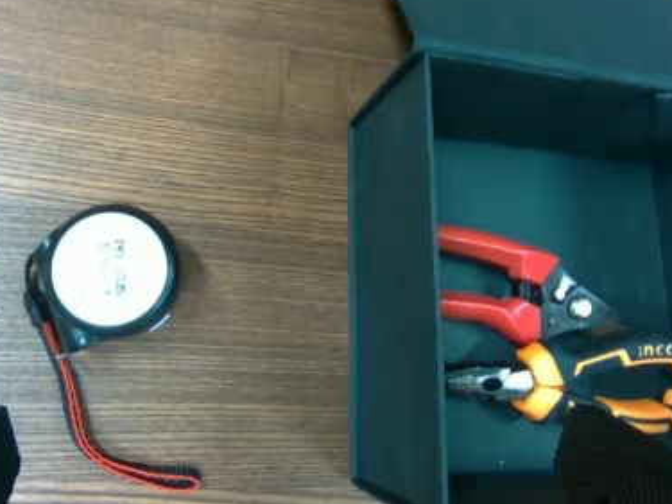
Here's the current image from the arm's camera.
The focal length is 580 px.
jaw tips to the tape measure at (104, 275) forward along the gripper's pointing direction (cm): 12
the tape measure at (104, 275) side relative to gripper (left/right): left
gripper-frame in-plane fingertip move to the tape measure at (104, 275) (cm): left: 7, down: 4
